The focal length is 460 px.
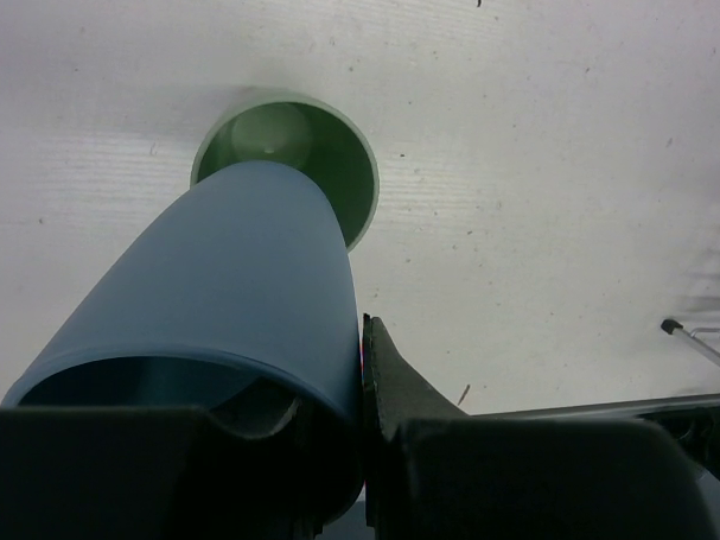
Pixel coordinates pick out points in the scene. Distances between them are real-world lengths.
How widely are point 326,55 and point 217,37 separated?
0.199 ft

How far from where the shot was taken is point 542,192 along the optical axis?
345 mm

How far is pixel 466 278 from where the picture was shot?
1.199 feet

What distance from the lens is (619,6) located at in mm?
293

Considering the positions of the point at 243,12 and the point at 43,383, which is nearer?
the point at 43,383

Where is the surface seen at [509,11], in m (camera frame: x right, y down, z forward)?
(0.092, -0.159, 0.280)

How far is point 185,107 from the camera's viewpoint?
26.6cm

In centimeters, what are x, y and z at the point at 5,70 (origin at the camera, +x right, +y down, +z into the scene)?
(-18.1, -10.2, 23.8)

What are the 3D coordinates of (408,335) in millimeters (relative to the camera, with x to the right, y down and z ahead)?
(40, 53, 379)

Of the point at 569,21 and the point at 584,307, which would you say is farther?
the point at 584,307

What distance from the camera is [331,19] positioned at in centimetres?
26.1

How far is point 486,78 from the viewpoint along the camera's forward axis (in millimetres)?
296

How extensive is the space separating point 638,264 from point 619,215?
6.0 centimetres

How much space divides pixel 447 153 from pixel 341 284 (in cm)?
21.0

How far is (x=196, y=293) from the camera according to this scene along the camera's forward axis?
98 mm

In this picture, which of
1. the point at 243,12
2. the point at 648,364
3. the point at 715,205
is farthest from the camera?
the point at 648,364

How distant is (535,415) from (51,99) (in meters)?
0.468

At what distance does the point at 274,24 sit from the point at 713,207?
1.272ft

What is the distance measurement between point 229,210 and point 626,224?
35.7 centimetres

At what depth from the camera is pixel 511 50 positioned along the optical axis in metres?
0.291

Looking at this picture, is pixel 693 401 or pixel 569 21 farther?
pixel 693 401

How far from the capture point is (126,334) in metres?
0.088

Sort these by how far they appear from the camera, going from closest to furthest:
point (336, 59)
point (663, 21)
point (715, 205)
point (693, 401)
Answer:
point (336, 59)
point (663, 21)
point (715, 205)
point (693, 401)
